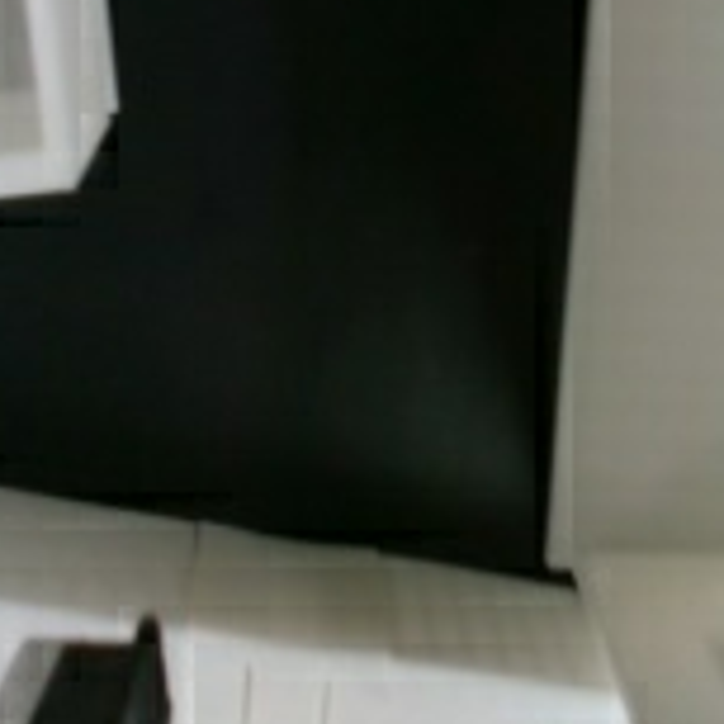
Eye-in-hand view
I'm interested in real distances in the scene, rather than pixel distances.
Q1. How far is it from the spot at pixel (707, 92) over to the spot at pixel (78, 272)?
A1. approx 172 mm

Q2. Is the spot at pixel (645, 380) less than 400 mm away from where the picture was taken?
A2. Yes.

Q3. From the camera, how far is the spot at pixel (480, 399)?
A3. Roughly 217 mm.

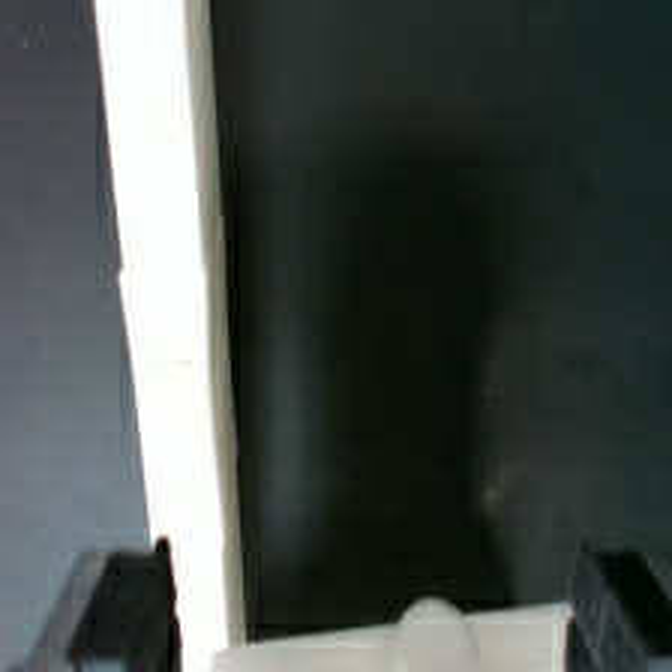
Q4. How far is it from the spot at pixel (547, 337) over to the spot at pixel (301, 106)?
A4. approx 98 mm

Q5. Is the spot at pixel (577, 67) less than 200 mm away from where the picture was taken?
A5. Yes.

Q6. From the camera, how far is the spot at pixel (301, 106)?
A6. Roughly 146 mm.

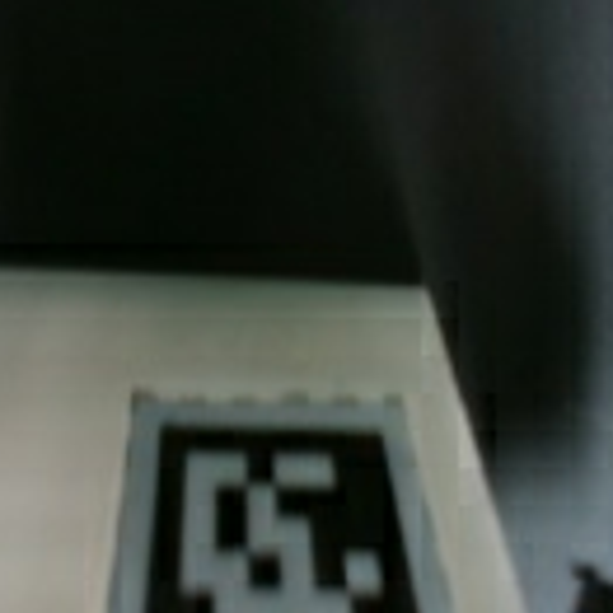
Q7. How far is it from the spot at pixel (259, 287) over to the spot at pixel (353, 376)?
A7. approx 13 mm

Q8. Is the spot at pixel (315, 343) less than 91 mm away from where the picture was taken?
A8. Yes.

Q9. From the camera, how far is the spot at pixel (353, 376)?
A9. Roughly 70 mm.

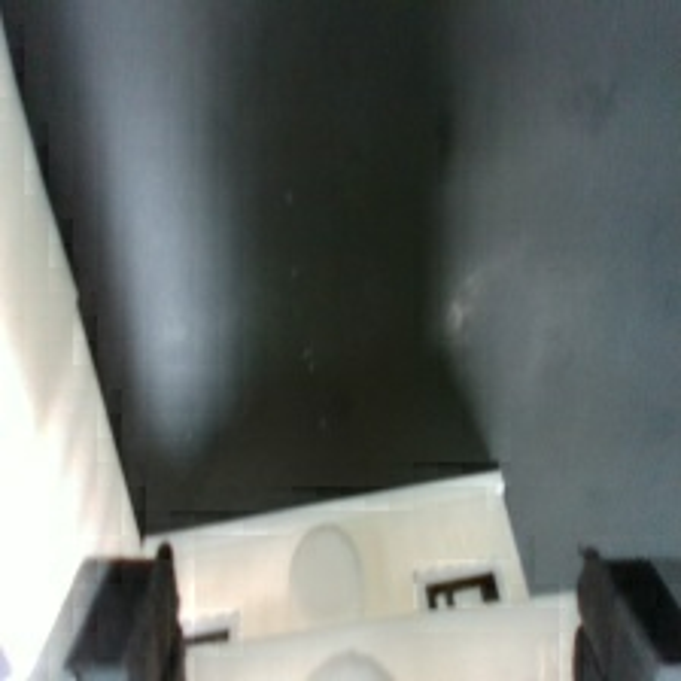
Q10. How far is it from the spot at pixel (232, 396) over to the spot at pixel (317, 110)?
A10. approx 55 mm

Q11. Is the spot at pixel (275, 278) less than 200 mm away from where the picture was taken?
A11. Yes.

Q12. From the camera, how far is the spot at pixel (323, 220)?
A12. Roughly 120 mm.

